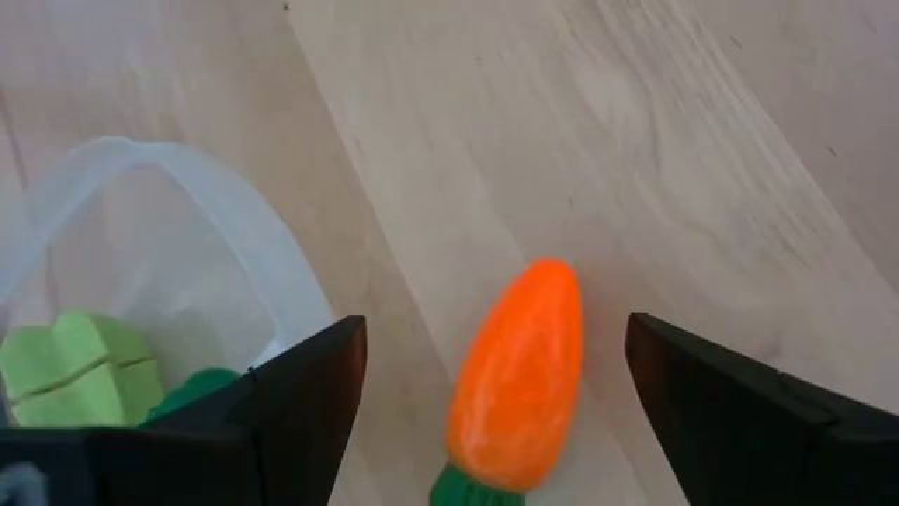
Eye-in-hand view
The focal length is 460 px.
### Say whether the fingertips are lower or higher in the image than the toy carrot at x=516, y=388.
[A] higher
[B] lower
[A]

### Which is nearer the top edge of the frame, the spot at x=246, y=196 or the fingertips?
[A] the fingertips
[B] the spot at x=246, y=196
[B]

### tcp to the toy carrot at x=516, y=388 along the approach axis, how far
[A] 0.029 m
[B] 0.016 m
[B]

